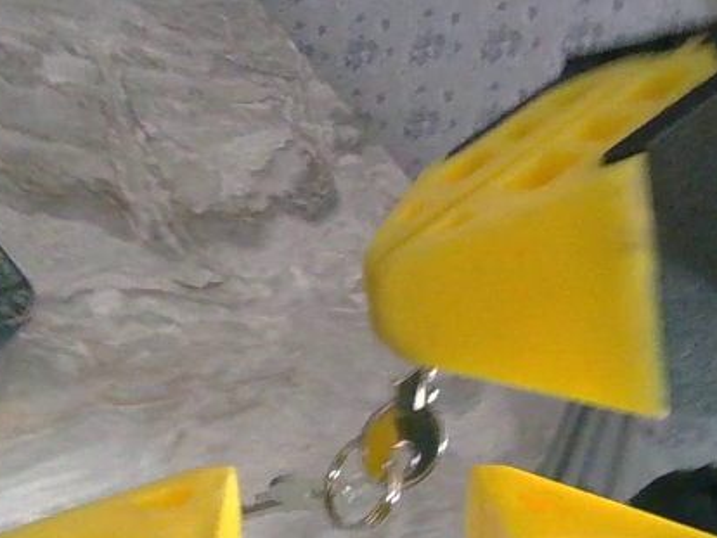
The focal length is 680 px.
Q: Is the surface at <548, 253> farther from the camera than the surface at <413, 78>, or is it the other way around?
A: the surface at <413, 78>
Q: What's the distance from my viewpoint to the surface at <89, 310> (cm)?
A: 37.8 cm
Q: Which one is farther, camera-wise: the surface at <82, 338> or the surface at <274, 234>?
A: the surface at <274, 234>
Q: Could you tell me how far apart the surface at <82, 338> and the surface at <38, 70> really are (cm)?
A: 22.0 cm
Q: Measure the surface at <413, 78> to the surface at <577, 14>, straight line. In cm, please.
A: 19.6 cm
Q: I want to know how far the surface at <577, 14> is from the camera. In cm, please.
A: 70.6 cm
Q: what is distance of the surface at <38, 70> to the camera
In cm, please.
A: 46.9 cm
Q: dist the surface at <89, 310> to the surface at <274, 234> (cm)?
A: 18.8 cm
